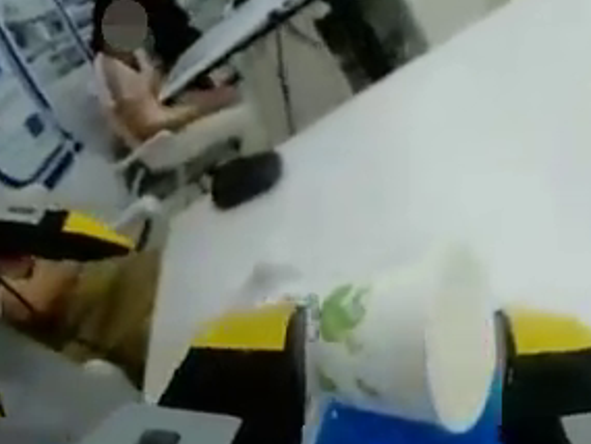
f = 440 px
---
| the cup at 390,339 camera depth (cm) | 13.6 |
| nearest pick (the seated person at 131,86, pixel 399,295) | pixel 399,295 |
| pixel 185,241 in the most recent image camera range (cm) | 50.5 |
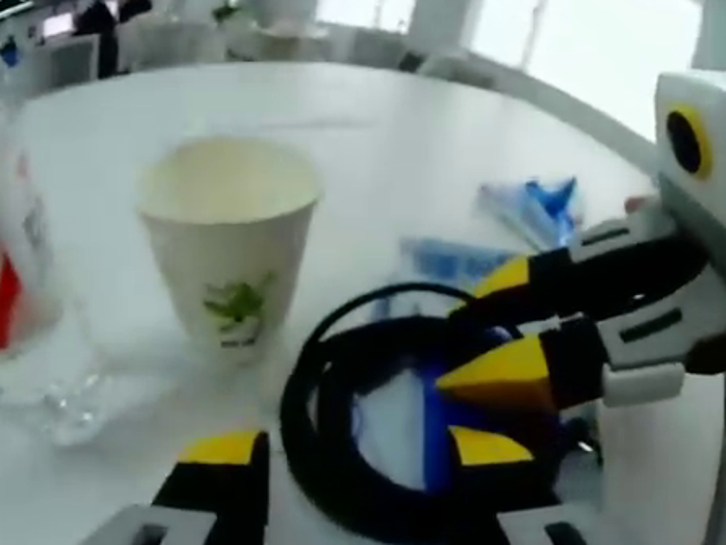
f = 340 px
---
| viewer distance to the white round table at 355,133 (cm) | 40.4 |
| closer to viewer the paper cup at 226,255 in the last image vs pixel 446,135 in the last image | paper cup at 226,255 in the last image |
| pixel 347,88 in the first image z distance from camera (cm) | 186.8 |
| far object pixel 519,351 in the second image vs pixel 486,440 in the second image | pixel 519,351 in the second image |
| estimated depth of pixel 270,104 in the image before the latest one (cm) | 164.4 |
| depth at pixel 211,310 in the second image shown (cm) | 11.3 |
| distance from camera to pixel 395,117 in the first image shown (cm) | 43.3 |
